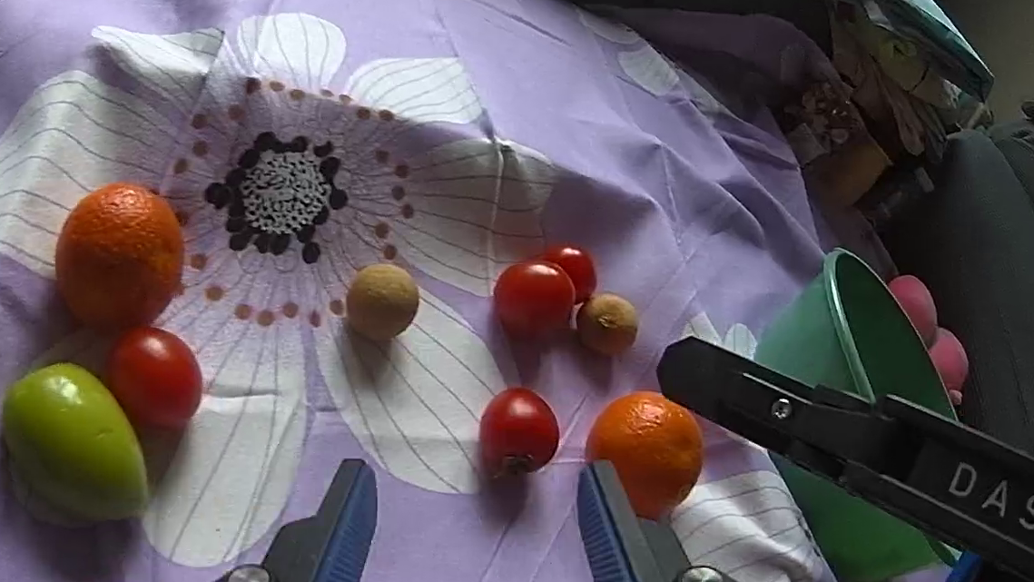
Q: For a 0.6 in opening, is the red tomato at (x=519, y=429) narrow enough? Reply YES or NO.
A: NO
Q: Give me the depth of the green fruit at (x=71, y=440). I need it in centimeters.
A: about 10.2 cm
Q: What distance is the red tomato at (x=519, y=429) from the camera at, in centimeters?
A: about 17.8 cm
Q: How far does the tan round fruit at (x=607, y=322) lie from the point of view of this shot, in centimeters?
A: about 23.2 cm
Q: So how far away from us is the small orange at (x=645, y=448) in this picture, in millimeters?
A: about 182 mm
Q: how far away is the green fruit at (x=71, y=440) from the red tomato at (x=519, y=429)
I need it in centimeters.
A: about 13.2 cm
